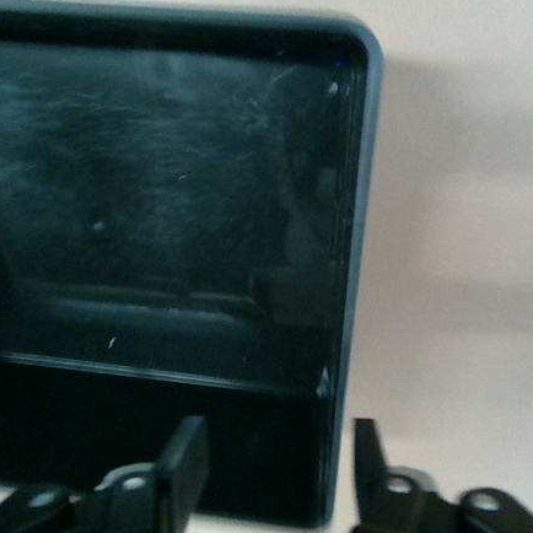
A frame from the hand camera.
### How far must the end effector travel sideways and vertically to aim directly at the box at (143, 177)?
Left: 8.9 cm, up: 10.2 cm

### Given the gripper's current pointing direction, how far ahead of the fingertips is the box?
13.1 cm

